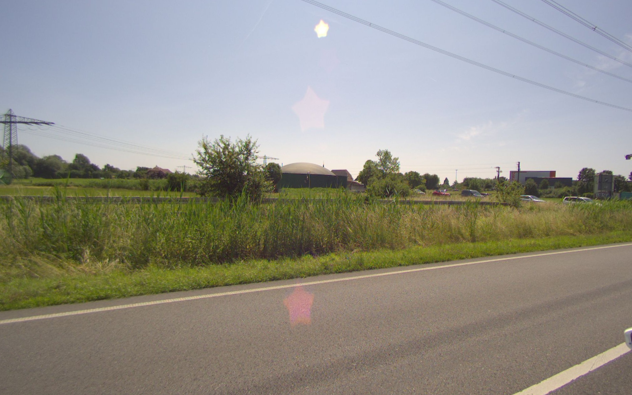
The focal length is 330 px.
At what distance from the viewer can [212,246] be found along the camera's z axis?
755cm

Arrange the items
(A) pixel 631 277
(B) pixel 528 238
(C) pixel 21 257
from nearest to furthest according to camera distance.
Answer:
(C) pixel 21 257 < (A) pixel 631 277 < (B) pixel 528 238

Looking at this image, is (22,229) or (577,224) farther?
(577,224)

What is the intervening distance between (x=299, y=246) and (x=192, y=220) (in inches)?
108

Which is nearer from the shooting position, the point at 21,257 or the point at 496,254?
the point at 21,257

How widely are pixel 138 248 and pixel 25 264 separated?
5.84 ft

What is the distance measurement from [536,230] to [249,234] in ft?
41.9

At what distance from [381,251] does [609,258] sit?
6.01 m

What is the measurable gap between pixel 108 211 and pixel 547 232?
1660 centimetres

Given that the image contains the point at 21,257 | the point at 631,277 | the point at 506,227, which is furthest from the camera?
the point at 506,227

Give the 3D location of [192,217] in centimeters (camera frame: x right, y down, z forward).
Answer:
(-309, 49, 833)

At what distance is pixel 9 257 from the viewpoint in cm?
590

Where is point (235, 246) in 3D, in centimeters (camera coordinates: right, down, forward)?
(-191, 113, 786)

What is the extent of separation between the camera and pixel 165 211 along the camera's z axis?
8.40 metres

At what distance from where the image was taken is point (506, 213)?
1417 centimetres

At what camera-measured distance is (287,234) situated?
8.59 m

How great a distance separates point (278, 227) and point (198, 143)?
1035 cm

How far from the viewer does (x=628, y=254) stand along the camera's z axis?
9514mm

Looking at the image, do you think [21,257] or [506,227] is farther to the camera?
[506,227]

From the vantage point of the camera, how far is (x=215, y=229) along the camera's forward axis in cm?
777

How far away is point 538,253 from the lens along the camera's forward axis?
9280 mm

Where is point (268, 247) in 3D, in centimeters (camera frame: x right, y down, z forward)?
(-116, 115, 801)

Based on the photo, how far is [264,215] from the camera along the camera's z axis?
978 cm
